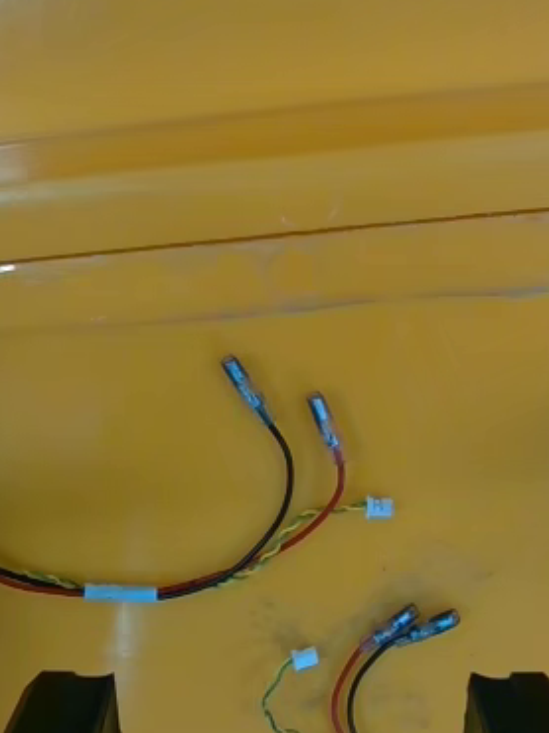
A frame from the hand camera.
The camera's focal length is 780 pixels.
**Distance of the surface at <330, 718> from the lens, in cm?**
27.7 centimetres.

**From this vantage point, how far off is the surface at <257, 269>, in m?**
0.154 metres.

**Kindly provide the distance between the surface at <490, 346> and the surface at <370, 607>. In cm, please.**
9.6 centimetres.

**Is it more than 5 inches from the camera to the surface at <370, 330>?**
Yes.

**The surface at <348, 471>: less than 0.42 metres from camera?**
Yes.

